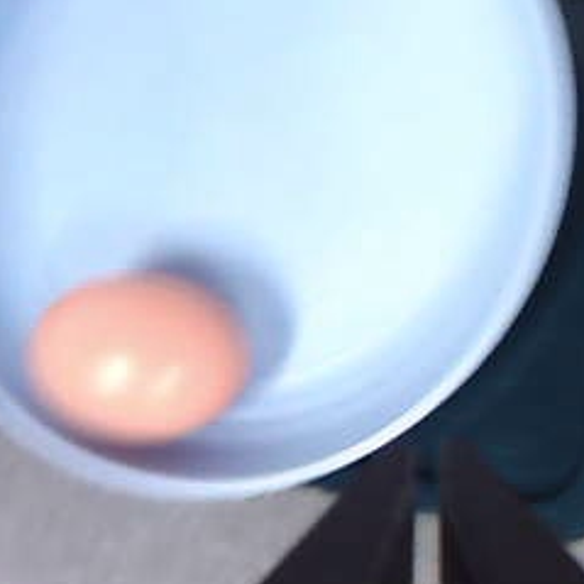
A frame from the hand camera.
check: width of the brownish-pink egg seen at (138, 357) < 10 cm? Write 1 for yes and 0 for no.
1
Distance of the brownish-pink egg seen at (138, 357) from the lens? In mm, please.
Approximately 290 mm.
